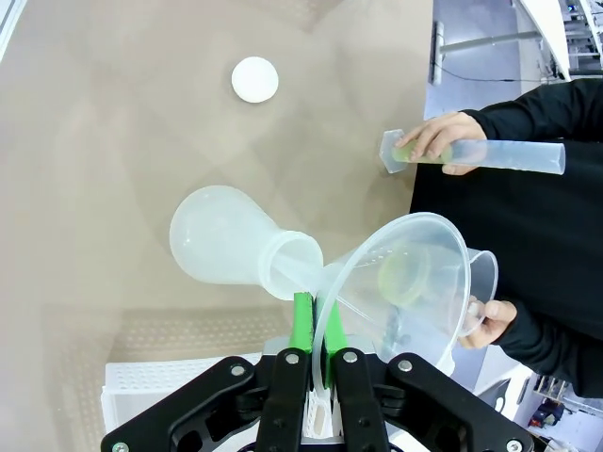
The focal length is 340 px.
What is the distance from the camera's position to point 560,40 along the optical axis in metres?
1.113

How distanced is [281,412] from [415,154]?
366 millimetres

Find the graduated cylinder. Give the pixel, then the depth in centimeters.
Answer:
(513,155), 31.0 centimeters

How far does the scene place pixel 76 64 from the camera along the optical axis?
0.253m

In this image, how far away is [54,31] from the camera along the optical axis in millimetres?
230

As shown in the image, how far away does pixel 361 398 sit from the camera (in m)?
0.082

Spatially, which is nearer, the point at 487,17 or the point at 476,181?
the point at 476,181

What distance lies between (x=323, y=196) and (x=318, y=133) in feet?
0.270

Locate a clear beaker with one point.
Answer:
[476, 273]

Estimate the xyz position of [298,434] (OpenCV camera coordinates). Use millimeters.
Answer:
(-1, 49, 71)

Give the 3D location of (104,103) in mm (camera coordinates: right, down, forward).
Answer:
(-197, -127, 278)

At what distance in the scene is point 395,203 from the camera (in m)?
0.522

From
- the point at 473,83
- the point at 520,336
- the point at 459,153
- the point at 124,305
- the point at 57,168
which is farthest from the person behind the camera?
the point at 473,83

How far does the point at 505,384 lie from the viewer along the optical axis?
1.087m

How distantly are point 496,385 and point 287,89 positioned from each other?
1232 mm

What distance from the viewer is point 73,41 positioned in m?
0.245

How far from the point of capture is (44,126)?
0.811 ft

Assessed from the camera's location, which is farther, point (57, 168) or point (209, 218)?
point (209, 218)

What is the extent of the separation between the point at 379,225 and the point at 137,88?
0.379m
